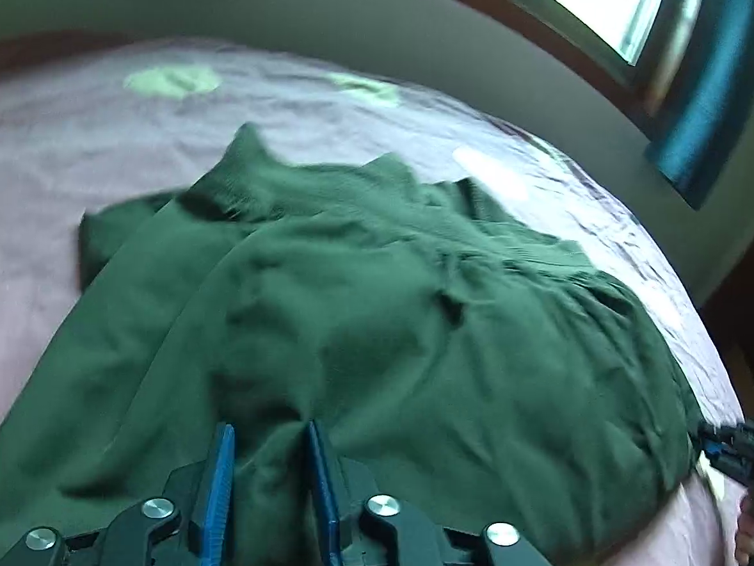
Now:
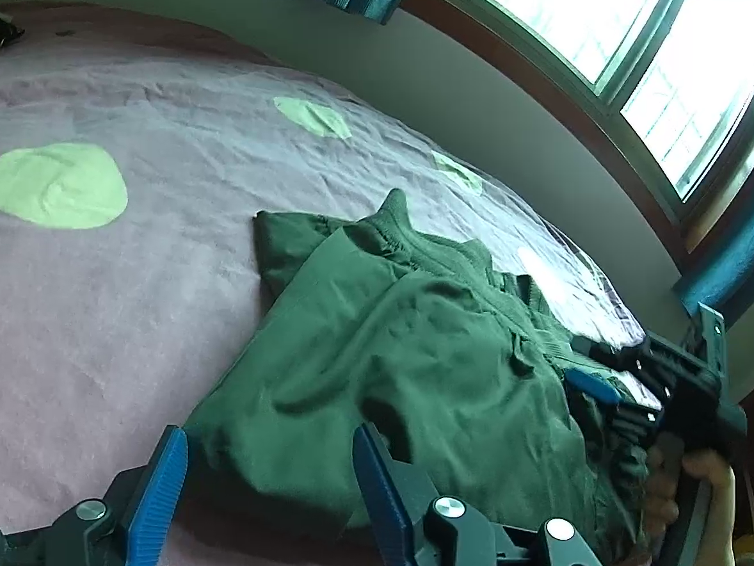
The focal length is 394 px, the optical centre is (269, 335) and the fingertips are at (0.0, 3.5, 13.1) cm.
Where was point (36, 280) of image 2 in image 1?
out of view
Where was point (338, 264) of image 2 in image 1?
[148, 256]
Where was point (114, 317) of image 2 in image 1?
out of view
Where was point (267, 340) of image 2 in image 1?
[25, 407]
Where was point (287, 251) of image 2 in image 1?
[104, 254]
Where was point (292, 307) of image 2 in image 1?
[68, 345]
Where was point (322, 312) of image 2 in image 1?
[108, 340]
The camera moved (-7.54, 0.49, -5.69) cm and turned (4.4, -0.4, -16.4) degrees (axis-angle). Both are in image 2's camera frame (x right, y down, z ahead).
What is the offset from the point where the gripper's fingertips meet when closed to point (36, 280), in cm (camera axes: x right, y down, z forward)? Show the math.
Same point in image 1: out of view, so can't triangulate
Depth: about 16.5 cm
Right of the camera: about -11.3 cm
Down from the camera: about -2.6 cm
From the fingertips = (right, down, depth) - fingertips = (-11.3, -2.6, 16.5) - (0.0, 3.5, 13.1) = (-11.3, -6.1, 3.4) cm
Would closing now pinch that exact spot? no
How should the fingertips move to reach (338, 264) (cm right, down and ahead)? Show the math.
Same point in image 1: (148, 256)
Lens distortion: small
Corrected for the turn = (148, 256) rotated by (-4.4, 0.4, 16.4) degrees = (175, 257)
Parallax in x = 175 - 338 = -163 px
Pixels from centre = 175 - 269 = -94 px
Depth = (focal length * move right - pixels from centre * move ahead) / parallax = (394 * (-7.54) - (-94) * (-5.69)) / (-163) = (-2970.76 - 534.86) / (-163) = -3505.62 / (-163) = 21.5 cm
Right of the camera = (x - centre x) * depth / focal length = (338 - 269) * 21.5 / 394 = 3.8 cm
Down from the camera = (y - centre y) * depth / focal length = (264 - 335) * 21.5 / 394 = -3.9 cm
From the fingertips = (right, down, depth) - fingertips = (3.8, -3.9, 21.5) - (0.0, 3.5, 13.1) = (3.8, -7.4, 8.4) cm
Would closing now pinch that exact spot? no
